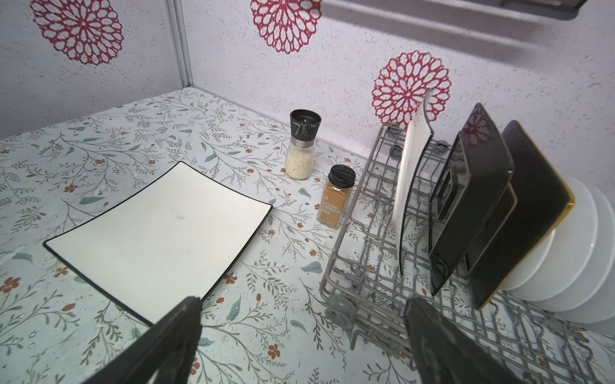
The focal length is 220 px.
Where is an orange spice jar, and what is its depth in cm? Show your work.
Location: (338, 188)
Edges: (324, 224), (346, 165)
Size in the image = √((346 - 324)² + (224 - 165)²) = 63 px
Real size ≈ 10.7 cm
Depth = focal length · real size / size in the image = 220 · 10.7 / 63 = 37.4 cm
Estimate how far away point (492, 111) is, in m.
0.459
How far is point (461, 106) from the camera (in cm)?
48.0
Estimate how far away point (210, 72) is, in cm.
74.8
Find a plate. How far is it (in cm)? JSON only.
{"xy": [543, 288], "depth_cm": 27.5}
